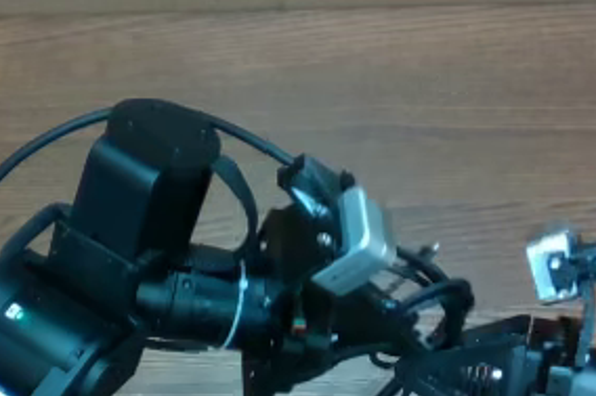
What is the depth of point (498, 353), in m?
0.574
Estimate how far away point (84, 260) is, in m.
0.474
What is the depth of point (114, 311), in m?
0.481
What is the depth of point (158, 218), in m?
0.466
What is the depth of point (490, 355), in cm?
57.6
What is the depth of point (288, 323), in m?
0.500
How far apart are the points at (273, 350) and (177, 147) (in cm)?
12.2
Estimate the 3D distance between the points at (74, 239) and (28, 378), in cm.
7.7
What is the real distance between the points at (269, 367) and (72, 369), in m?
0.120
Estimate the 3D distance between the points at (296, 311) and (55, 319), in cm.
13.2
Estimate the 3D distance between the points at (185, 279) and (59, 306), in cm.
8.1
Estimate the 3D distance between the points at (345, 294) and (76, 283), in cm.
14.8
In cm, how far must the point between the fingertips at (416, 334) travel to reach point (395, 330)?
2.4
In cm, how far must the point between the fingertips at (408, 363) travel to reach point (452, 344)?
3.1
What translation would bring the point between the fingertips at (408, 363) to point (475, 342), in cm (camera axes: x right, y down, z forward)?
4.2, -1.4, -0.6
